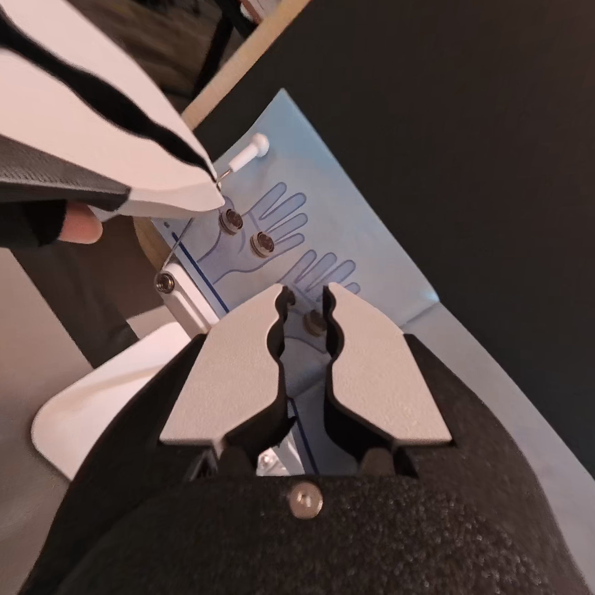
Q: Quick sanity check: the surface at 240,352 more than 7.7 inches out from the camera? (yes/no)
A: No
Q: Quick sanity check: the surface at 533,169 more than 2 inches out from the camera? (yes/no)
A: Yes
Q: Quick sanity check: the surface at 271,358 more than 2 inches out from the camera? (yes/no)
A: Yes
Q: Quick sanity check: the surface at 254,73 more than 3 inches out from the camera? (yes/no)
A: Yes
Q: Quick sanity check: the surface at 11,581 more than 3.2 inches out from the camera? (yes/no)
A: Yes
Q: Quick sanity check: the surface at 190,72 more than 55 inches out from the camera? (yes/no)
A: Yes
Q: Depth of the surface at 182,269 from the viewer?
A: 6.4 inches
